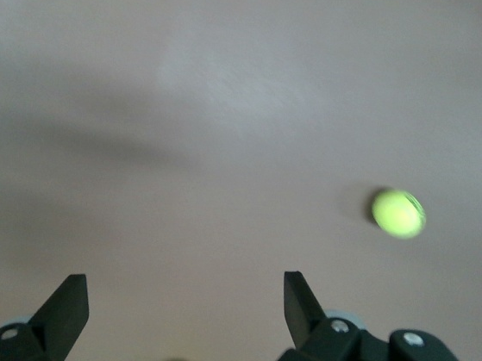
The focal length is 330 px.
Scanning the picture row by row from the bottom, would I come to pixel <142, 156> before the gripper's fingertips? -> No.
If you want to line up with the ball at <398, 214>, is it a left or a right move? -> Relative to my fingers, the ball at <398, 214> is on my right.
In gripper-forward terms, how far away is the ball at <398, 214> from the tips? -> The approach depth from the fingertips to the ball at <398, 214> is about 31.4 centimeters.
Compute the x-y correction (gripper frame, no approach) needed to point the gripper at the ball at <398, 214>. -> The sideways and vertical offset from the gripper's axis to the ball at <398, 214> is 29.4 centimeters to the right and 6.3 centimeters down.
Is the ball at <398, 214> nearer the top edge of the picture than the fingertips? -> Yes.
